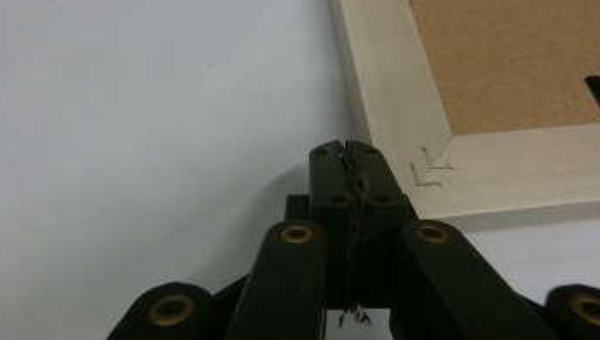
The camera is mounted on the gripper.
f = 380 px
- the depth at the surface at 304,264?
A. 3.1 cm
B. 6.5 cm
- B
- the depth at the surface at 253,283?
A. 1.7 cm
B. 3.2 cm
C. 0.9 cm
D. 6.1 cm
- D
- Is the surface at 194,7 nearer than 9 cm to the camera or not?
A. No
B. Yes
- A
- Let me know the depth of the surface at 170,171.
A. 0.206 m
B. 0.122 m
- B
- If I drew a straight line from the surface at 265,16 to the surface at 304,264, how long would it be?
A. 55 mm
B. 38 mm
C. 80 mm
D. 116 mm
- D
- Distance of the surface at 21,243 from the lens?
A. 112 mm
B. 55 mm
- A
